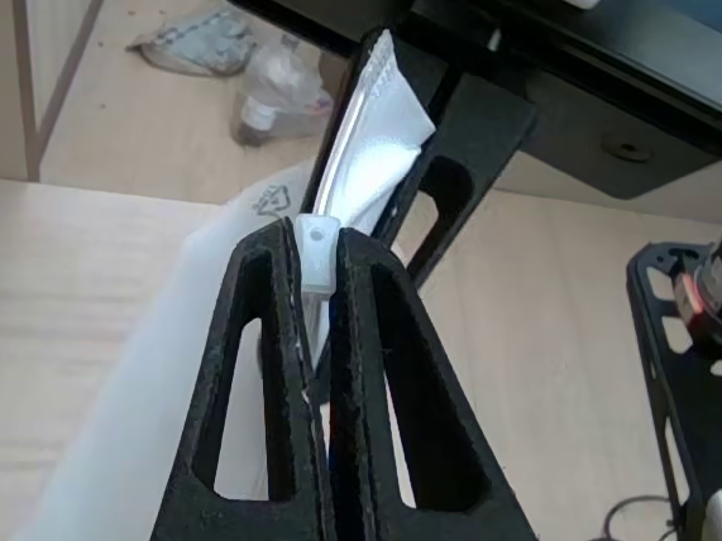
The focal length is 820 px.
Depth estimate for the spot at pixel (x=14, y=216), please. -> 14 inches
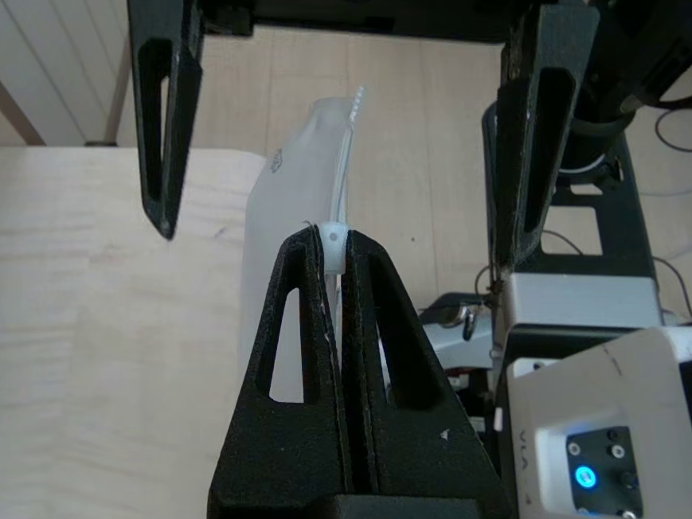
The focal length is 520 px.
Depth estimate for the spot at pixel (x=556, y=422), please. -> 16 inches
